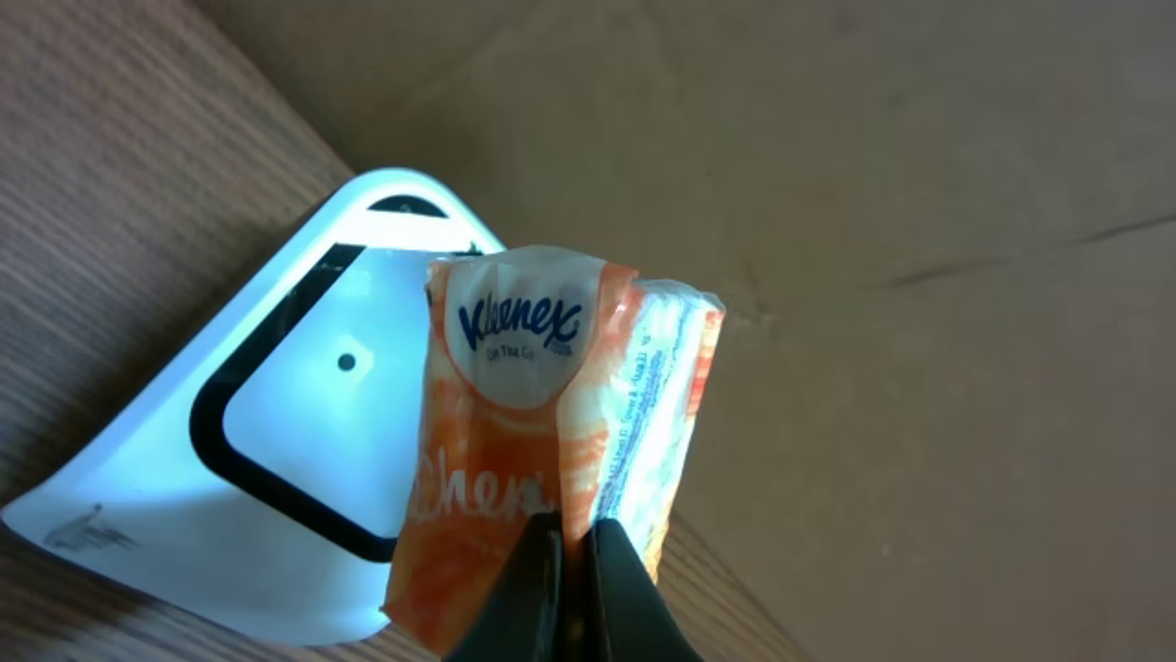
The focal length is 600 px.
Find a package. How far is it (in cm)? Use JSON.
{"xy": [570, 342], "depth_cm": 9.0}
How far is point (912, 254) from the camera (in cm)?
20.2
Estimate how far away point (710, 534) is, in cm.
38.5
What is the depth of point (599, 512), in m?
0.090
